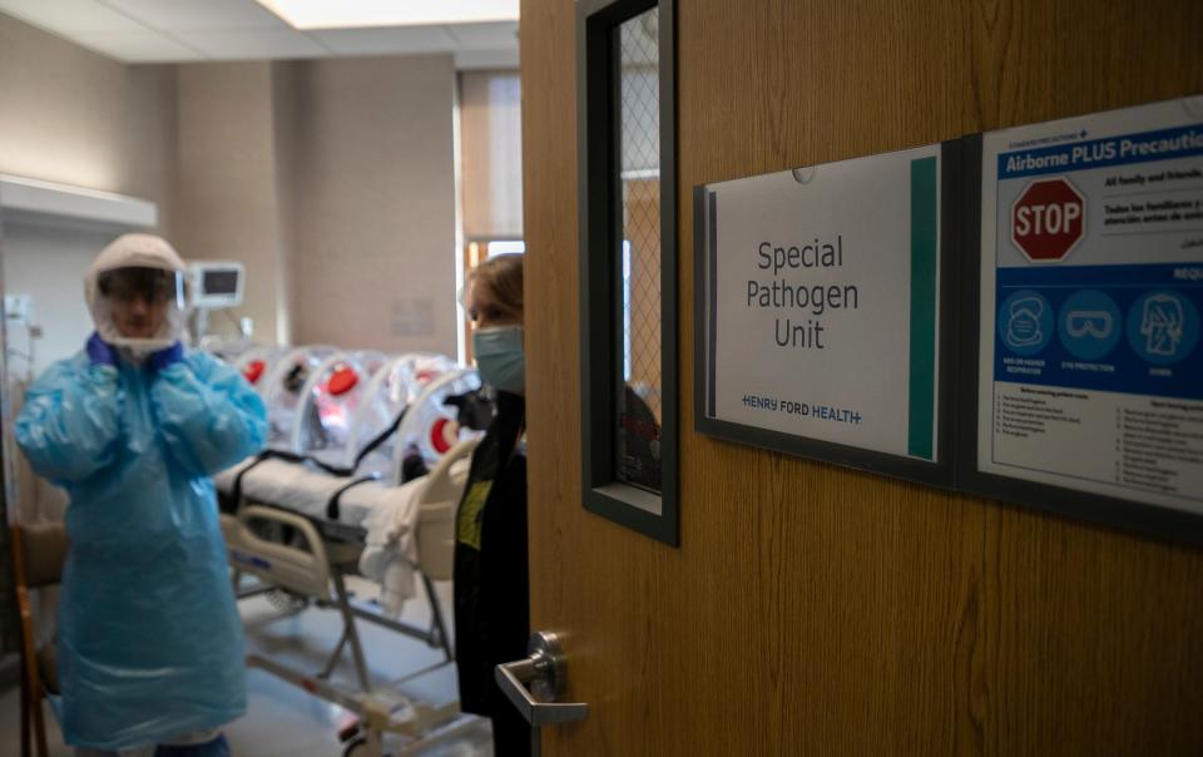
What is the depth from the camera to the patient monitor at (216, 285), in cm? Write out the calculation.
Edge pixels: (189, 281), (245, 281)
Real size across the line of sight ≈ 31.2 cm
Size in pixels = 245 - 189 = 56 px
Focal length ≈ 850 px
Distance = focal length * real size / size in pixels = 850 * 31.2 / 56 = 473.6 cm
